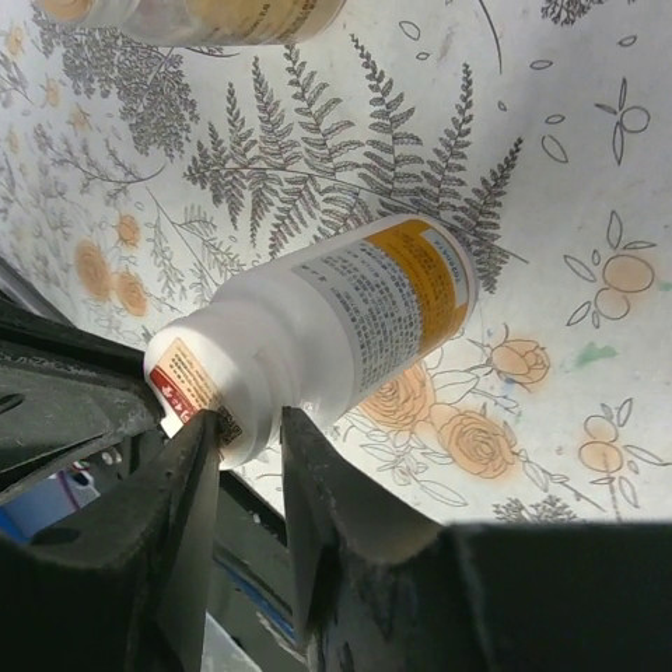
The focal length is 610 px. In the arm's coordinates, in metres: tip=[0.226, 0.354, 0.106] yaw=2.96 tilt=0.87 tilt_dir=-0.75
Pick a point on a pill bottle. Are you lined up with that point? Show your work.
Pill bottle: pixel (322, 321)
Where the gripper would land if it went straight down: (248, 417)
Error right in the picture ≈ 0.004 m
Error up in the picture ≈ 0.019 m
Picture right, in the arm's axes = (cos(yaw), sin(yaw)) = (cos(2.96), sin(2.96)) = (-0.984, 0.181)
Picture up, in the arm's axes = (-sin(yaw), cos(yaw)) = (-0.181, -0.984)
Move = error right × picture right + error up × picture up = 0.004 × (-0.984, 0.181) + 0.019 × (-0.181, -0.984) = (-0.007, -0.018) m
Goal = tip + move = (0.226, 0.354) + (-0.007, -0.018) = (0.219, 0.336) m
Distance to move = √((-0.007)² + (-0.018)²) = 0.019 m
Lined up (within 0.02 m)? 0.019 < 0.02, so yes
